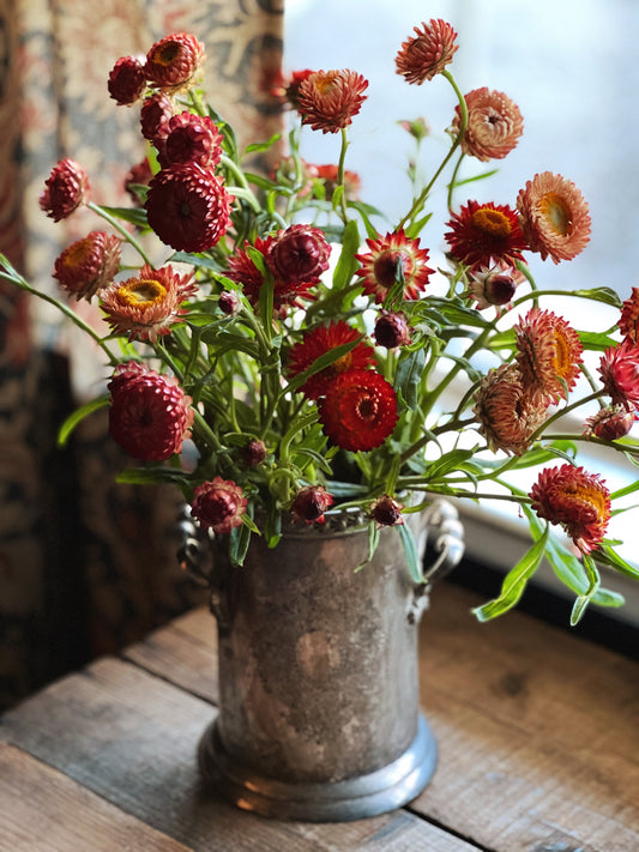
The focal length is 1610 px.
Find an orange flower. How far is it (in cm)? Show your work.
Location: (547, 354)
Endpoints: (537, 308), (556, 402)
Size in the image = sqrt((556 - 537)**2 + (402 - 308)**2) = 96 px
True size ~ 5.3 cm
Depth = focal length * true size / size in the image = 1610 * 5.3 / 96 = 88.9 cm
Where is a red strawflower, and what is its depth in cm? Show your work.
Location: (148, 412)
Endpoints: (125, 364), (169, 457)
Size in the image = sqrt((169 - 125)**2 + (457 - 364)**2) = 103 px
True size ~ 5.6 cm
Depth = focal length * true size / size in the image = 1610 * 5.6 / 103 = 87.5 cm
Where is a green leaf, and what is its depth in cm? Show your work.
Location: (514, 582)
Endpoints: (484, 620), (547, 527)
Size in the image = sqrt((547 - 484)**2 + (620 - 527)**2) = 112 px
True size ~ 7.0 cm
Depth = focal length * true size / size in the image = 1610 * 7.0 / 112 = 100.6 cm
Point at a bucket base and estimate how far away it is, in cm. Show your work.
Location: (320, 793)
Endpoints: (205, 781), (428, 781)
Size in the image = 428 - 205 = 223 px
True size ~ 15.3 cm
Depth = focal length * true size / size in the image = 1610 * 15.3 / 223 = 110.5 cm
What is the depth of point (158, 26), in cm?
138.6
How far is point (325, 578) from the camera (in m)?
1.027
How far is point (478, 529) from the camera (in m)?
1.437
